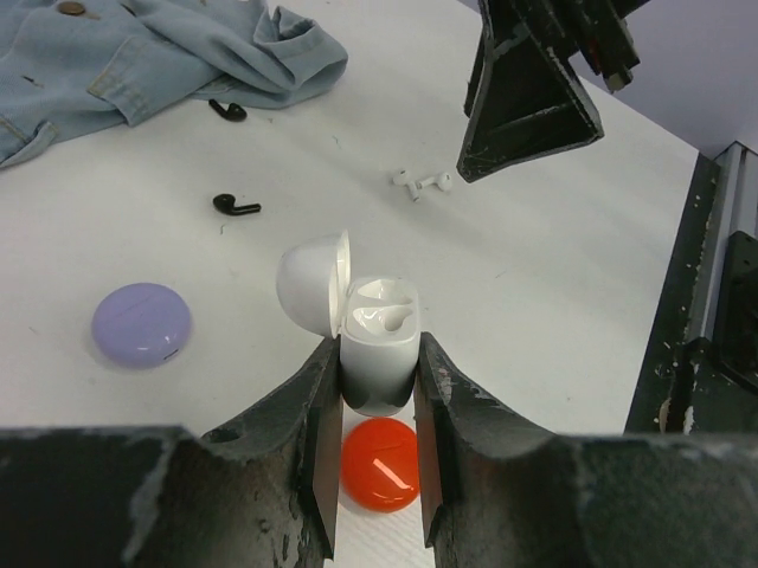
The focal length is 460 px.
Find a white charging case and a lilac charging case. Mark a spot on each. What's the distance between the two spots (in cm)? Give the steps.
White charging case: pixel (372, 312), depth: about 11.4 cm
Lilac charging case: pixel (143, 320), depth: about 24.8 cm
Gap across the image: about 12.8 cm
Depth gap = 24.8 - 11.4 = 13.4 cm
Distance = sqrt(gap across the image^2 + depth gap^2) = sqrt(12.8^2 + 13.4^2) = 18.5 cm
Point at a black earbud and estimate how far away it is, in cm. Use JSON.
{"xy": [222, 201], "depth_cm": 31.7}
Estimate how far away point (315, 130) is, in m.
0.40
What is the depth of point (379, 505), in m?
0.23
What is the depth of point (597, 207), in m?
0.45
